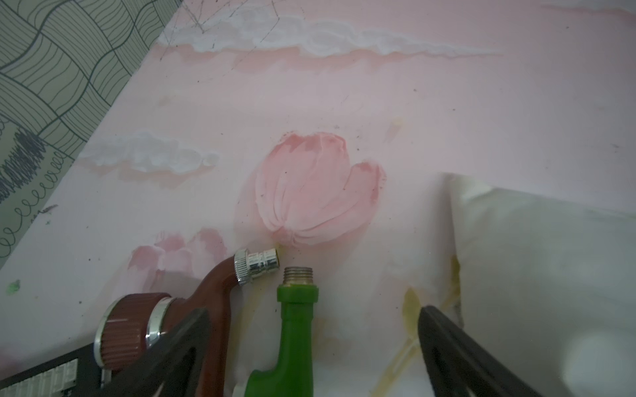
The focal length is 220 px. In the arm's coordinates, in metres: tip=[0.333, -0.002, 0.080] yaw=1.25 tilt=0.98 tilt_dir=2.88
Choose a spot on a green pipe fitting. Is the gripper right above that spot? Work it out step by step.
Green pipe fitting: pixel (288, 381)
Spot straight below the gripper: (322, 321)
Offset right in the image ≈ -0.018 m
Offset up in the image ≈ -0.027 m
Image right, in the arm's axes = (cos(yaw), sin(yaw)) = (cos(1.25), sin(1.25)) = (0.315, 0.949)
Image up, in the arm's axes = (-sin(yaw), cos(yaw)) = (-0.949, 0.315)
Move = offset right * image right + offset up * image up = -0.018 * (0.315, 0.949) + (-0.027) * (-0.949, 0.315) = (0.020, -0.026) m
Goal = tip + move = (0.333, -0.002) + (0.020, -0.026) = (0.353, -0.028) m
Length of the move = sqrt(0.020^2 + (-0.026)^2) = 0.033 m
Lined up (within 0.02 m)? 0.033 >= 0.02, so no
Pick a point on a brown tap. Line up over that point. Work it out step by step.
Brown tap: pixel (142, 316)
Spot straight below the gripper: (322, 321)
Offset right in the image ≈ -0.102 m
Offset up in the image ≈ 0.002 m
Image right, in the arm's axes = (cos(yaw), sin(yaw)) = (cos(1.25), sin(1.25)) = (0.315, 0.949)
Image up, in the arm's axes = (-sin(yaw), cos(yaw)) = (-0.949, 0.315)
Move = offset right * image right + offset up * image up = -0.102 * (0.315, 0.949) + 0.002 * (-0.949, 0.315) = (-0.034, -0.096) m
Goal = tip + move = (0.333, -0.002) + (-0.034, -0.096) = (0.299, -0.098) m
Length of the move = sqrt((-0.034)^2 + (-0.096)^2) = 0.102 m
Lined up already (within 0.02 m)? 0.102 >= 0.02, so no
